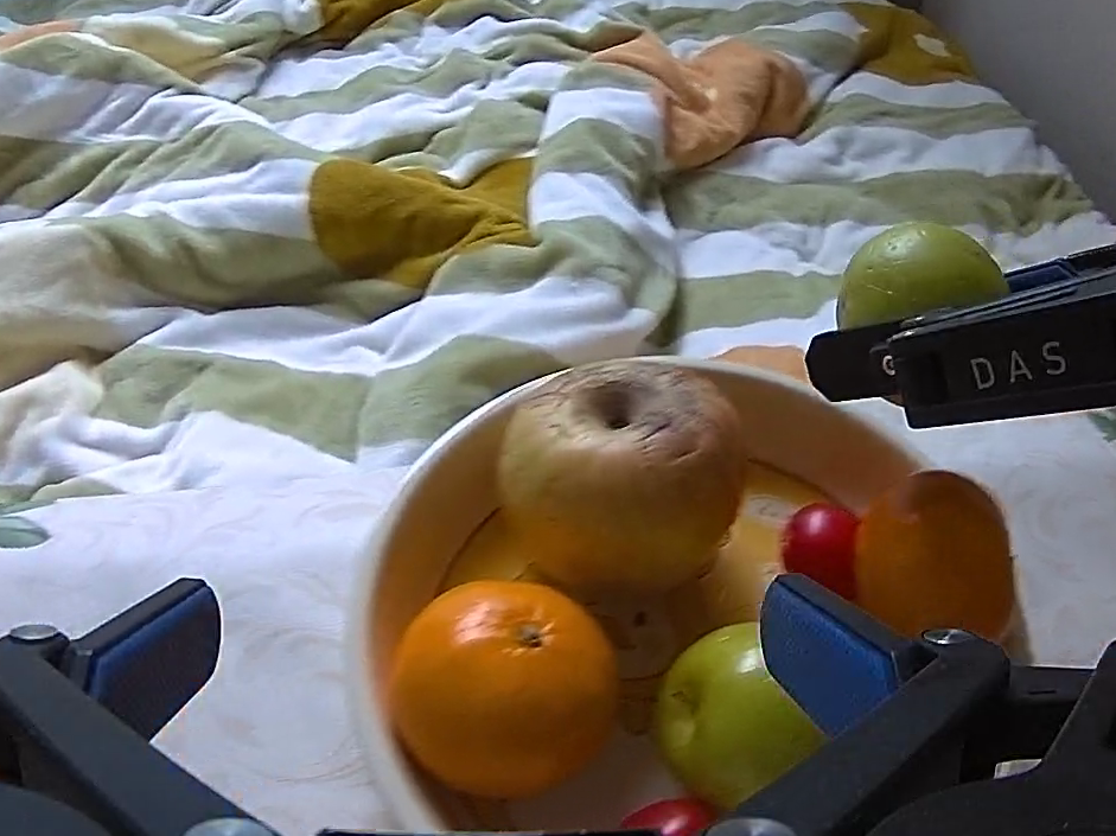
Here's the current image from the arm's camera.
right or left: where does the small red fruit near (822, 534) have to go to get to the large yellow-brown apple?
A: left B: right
A
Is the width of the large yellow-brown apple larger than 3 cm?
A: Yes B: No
A
